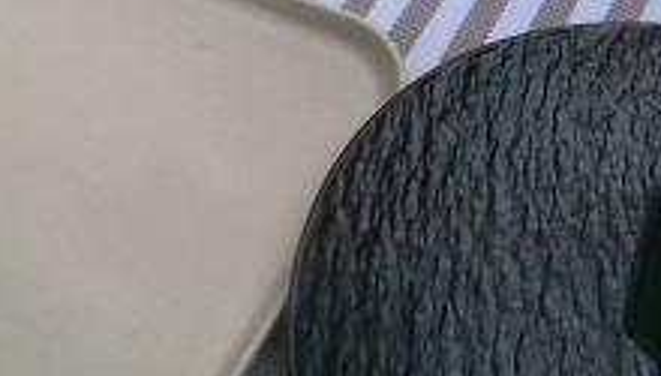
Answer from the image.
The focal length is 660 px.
- dist the plate at (566,287) to the spot at (572,49): 3.1 inches
- depth reading for the plate at (566,287): 7.7 inches
- distance from camera to the spot at (229,157): 9.0 inches
- the spot at (325,344)/the spot at (283,254) closer to camera: The spot at (325,344)
- the spot at (196,112) camera depth: 9.3 inches
- the spot at (166,200) distance to camera: 8.7 inches
- the spot at (572,49) observed depth: 8.8 inches
- distance from the spot at (196,112) to the spot at (325,344): 4.1 inches
